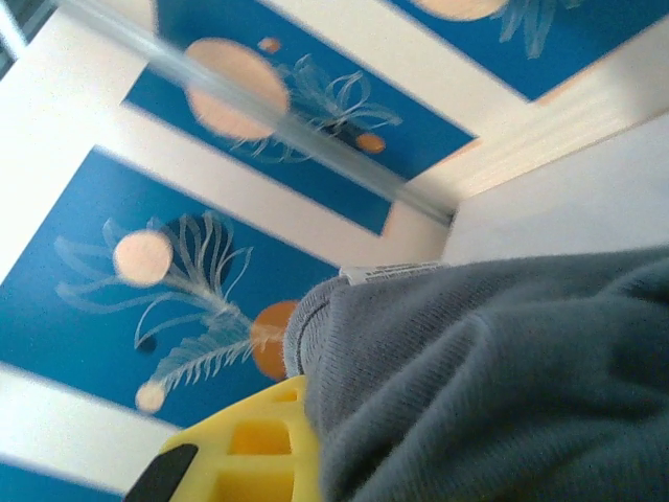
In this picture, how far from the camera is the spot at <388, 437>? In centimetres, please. 6.1
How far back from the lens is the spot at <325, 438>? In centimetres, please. 6.4
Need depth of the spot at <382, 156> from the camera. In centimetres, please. 90.5
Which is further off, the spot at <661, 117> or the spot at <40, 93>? spot at <40, 93>
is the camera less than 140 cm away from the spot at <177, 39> Yes.
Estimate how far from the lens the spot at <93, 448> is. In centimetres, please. 70.1
